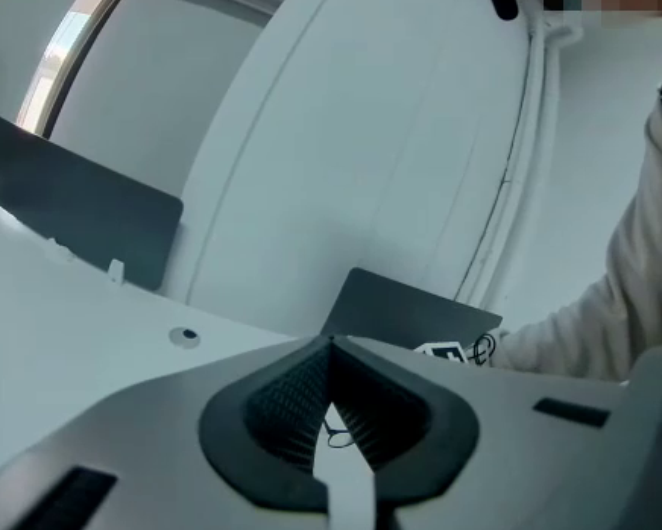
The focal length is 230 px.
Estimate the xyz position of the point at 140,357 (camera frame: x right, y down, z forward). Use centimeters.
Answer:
(-31.9, 16.9, 31.8)

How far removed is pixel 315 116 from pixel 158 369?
0.676 metres

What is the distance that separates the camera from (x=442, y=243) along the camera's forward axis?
82.3 cm

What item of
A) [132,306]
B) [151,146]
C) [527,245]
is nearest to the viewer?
[132,306]

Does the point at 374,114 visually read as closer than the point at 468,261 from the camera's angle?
Yes

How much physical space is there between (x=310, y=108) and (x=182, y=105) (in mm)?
442

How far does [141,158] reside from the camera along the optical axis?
58.4 centimetres

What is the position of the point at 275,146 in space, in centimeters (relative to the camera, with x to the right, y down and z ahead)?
(-14.8, -31.0, 54.2)

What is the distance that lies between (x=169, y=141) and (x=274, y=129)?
0.384m

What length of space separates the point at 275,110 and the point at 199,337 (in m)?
0.584

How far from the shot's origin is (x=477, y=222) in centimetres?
85.2

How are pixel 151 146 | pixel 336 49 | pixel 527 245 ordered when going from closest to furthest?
pixel 336 49 → pixel 151 146 → pixel 527 245

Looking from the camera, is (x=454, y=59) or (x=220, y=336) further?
(x=454, y=59)

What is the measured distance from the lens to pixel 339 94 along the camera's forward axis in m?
0.545

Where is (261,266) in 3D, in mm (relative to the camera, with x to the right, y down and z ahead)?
(-196, 7, 638)

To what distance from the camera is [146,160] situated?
1.932ft

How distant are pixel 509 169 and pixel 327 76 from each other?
86.2 centimetres

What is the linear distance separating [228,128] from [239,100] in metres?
0.075

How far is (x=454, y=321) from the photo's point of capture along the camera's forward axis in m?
0.754

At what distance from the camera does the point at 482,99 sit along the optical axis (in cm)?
69.3

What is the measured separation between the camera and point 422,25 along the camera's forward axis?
1.731 feet

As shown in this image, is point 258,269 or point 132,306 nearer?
point 132,306

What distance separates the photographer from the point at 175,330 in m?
0.429
